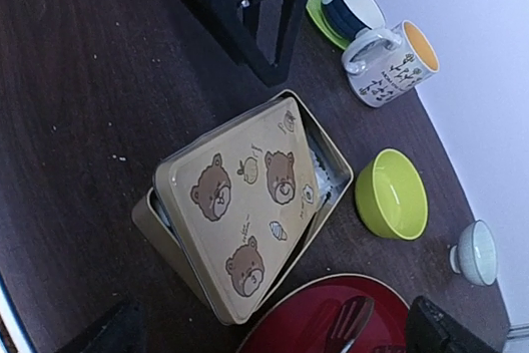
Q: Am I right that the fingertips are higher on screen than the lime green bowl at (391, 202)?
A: No.
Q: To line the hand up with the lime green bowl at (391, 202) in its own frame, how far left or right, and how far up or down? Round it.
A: The sideways and vertical offset from the gripper's axis to the lime green bowl at (391, 202) is 16 centimetres right and 16 centimetres down.
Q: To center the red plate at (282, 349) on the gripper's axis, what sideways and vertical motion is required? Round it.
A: Go 1 centimetre to the right and 19 centimetres down.
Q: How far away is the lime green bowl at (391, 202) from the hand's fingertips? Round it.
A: The lime green bowl at (391, 202) is 37 centimetres away.
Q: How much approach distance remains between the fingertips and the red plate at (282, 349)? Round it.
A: Roughly 11 centimetres ahead of the tips.
